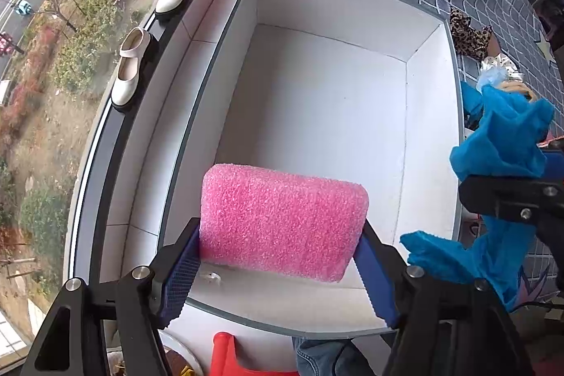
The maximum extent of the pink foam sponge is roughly 6.6 cm.
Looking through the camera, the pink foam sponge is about 9.6 cm away.
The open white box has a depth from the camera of 25.8 cm.
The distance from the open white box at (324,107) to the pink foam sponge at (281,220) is 18.6 cm.
